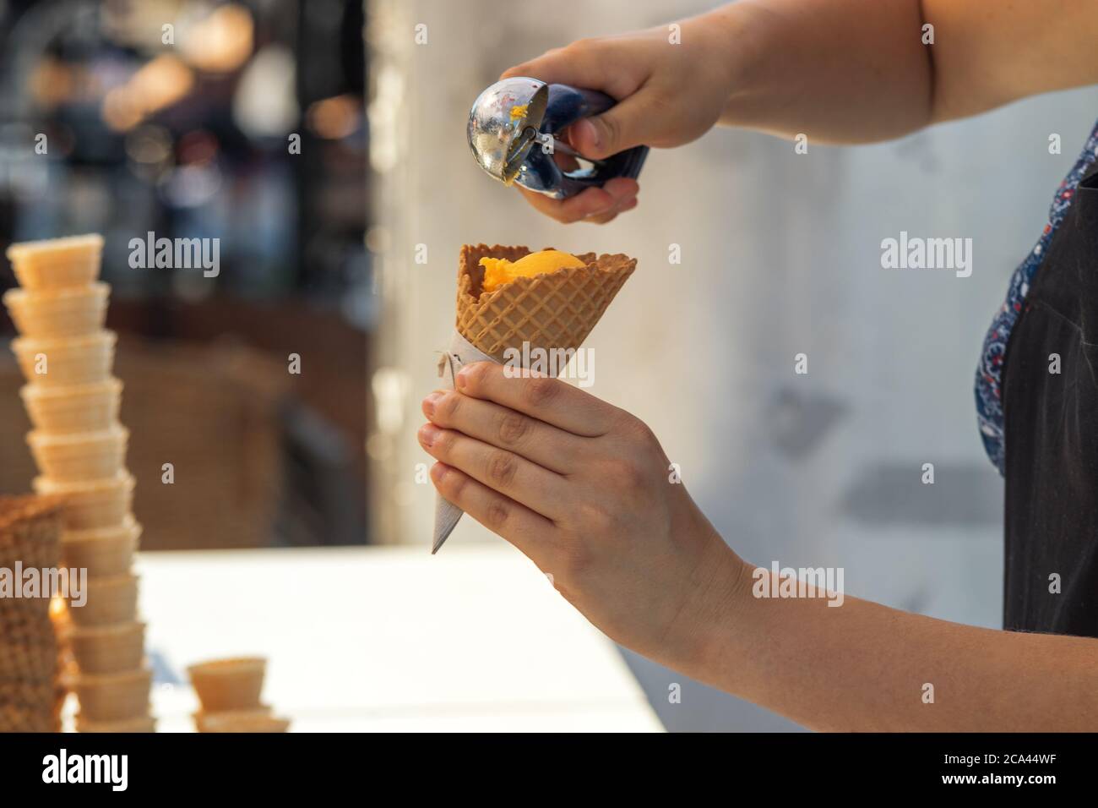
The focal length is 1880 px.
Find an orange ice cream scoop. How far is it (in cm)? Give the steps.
Location: (525, 267)
Edges: (484, 275), (581, 260)
Size in the image = sqrt((581 - 484)^2 + (275 - 260)^2) = 98 px
Actual size: about 5.2 cm
Distance = focal length * actual size / size in the image = 1880 * 5.2 / 98 = 99.8 cm
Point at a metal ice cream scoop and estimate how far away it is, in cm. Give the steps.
Location: (535, 139)
Edges: (469, 113), (638, 171)
Size in the image = sqrt((638 - 469)^2 + (171 - 113)^2) = 179 px
Actual size: about 9.5 cm
Distance = focal length * actual size / size in the image = 1880 * 9.5 / 179 = 99.8 cm
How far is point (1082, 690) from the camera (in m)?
0.886
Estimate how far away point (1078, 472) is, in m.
1.045
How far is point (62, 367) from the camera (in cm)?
112.4
